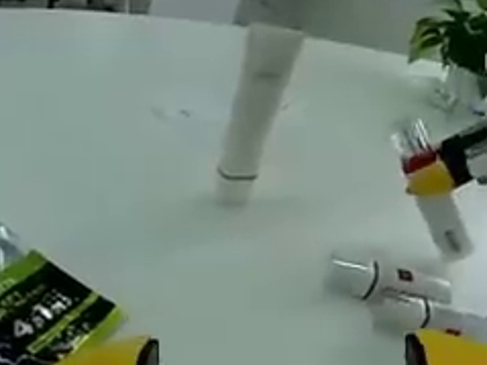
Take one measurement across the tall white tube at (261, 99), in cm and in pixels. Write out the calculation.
Real size ≈ 15.2 cm
Edges: (244, 179), (277, 28)
Apparent size = sqrt((277 - 244)^2 + (179 - 28)^2) = 155 px
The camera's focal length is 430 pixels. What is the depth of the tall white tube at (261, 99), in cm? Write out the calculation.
Distance = focal length * real size / apparent size = 430 * 15.2 / 155 = 42.2 cm
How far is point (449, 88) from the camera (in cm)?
110.5
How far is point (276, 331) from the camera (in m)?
0.31
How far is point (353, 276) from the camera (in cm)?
36.2
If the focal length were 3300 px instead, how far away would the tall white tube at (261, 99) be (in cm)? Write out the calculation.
Distance = focal length * real size / apparent size = 3300 * 15.2 / 155 = 323.6 cm
